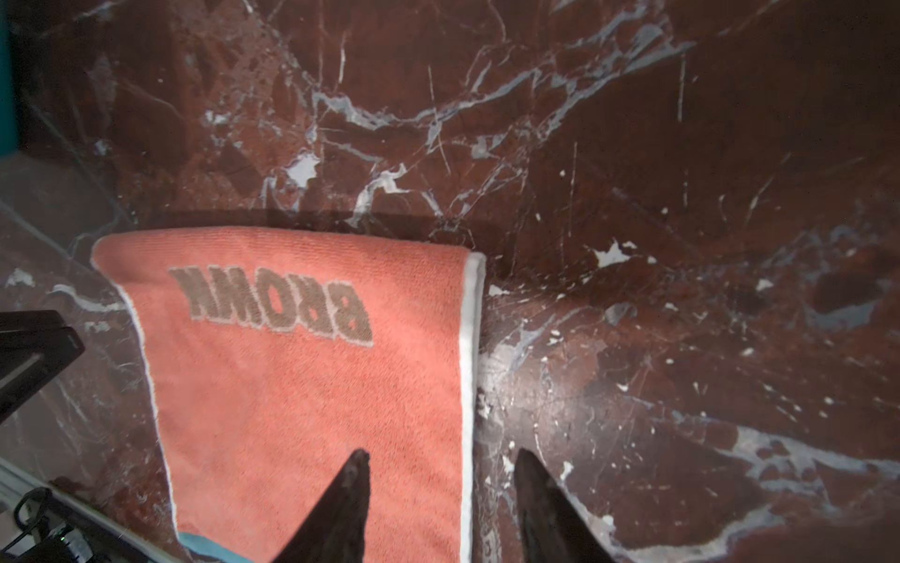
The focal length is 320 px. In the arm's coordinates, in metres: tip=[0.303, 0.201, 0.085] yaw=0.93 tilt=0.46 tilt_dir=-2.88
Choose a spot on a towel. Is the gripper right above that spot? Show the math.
Towel: at (311, 337)
Where the gripper would land: (485, 364)
Gap right in the image ≈ -0.102 m
Gap up in the image ≈ 0.003 m
Image right, in the arm's axes = (cos(yaw), sin(yaw)) = (cos(0.93), sin(0.93)) = (0.598, 0.802)
Image up, in the arm's axes = (-sin(yaw), cos(yaw)) = (-0.802, 0.598)
Move = gap right × image right + gap up × image up = -0.102 × (0.598, 0.802) + 0.003 × (-0.802, 0.598) = (-0.063, -0.080) m
New position = tip + move = (0.303, 0.201) + (-0.063, -0.080) = (0.240, 0.121) m
Distance to move = √((-0.063)² + (-0.080)²) = 0.102 m
Lined up (within 0.02 m)? 0.102 ≥ 0.02, so no
